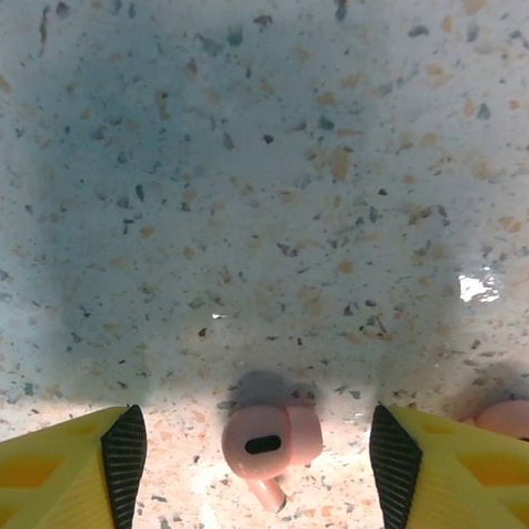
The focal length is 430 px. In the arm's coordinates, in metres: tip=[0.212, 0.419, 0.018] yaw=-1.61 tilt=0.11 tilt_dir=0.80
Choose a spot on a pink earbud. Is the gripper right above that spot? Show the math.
Pink earbud: pixel (267, 440)
Going straight down, the gripper lands at: (257, 429)
Gap right in the picture ≈ 0.002 m
Gap up in the picture ≈ 0.001 m
Picture right, in the arm's axes = (cos(yaw), sin(yaw)) = (cos(-1.61), sin(-1.61)) = (-0.039, -0.999)
Picture up, in the arm's axes = (-sin(yaw), cos(yaw)) = (0.999, -0.039)
Move = gap right · picture right + gap up · picture up = 0.002 · (-0.039, -0.999) + 0.001 · (0.999, -0.039) = (0.001, -0.002) m
New position = tip + move = (0.212, 0.419) + (0.001, -0.002) = (0.213, 0.417) m
Length of the move = √(0.001² + (-0.002)²) = 0.002 m
Lined up (within 0.02 m)? 0.002 < 0.02, so yes
